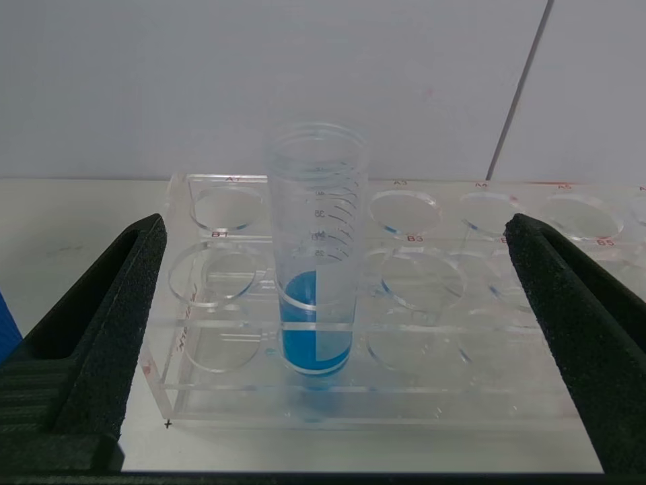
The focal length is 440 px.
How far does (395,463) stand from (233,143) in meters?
0.217

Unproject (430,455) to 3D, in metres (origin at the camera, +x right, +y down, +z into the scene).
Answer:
(0.047, 0.094, 0.196)

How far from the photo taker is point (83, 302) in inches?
3.31

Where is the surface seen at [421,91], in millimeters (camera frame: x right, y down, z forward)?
(61, -95, 274)

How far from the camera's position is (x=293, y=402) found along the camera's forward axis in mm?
210

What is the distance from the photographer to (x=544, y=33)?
9.97 inches

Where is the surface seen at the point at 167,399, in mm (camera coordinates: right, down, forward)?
(-74, 75, 203)

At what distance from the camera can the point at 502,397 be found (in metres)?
0.218

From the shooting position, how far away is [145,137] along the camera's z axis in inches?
11.51

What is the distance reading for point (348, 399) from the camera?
21.3 centimetres

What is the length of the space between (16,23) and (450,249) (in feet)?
0.936

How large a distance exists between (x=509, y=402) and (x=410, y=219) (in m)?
0.118

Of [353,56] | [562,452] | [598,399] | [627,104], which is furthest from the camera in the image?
[627,104]

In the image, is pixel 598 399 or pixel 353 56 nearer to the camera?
pixel 598 399

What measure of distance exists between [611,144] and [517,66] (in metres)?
0.101

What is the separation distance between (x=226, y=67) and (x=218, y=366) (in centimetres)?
17.4

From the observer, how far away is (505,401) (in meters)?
0.216

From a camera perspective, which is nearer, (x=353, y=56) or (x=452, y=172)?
(x=353, y=56)

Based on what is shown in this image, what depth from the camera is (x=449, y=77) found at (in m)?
0.269

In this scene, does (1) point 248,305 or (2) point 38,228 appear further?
(2) point 38,228

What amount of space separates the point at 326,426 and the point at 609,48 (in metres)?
0.267

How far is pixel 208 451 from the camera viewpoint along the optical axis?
191mm

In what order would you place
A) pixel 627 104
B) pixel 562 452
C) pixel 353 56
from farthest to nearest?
pixel 627 104 > pixel 353 56 > pixel 562 452
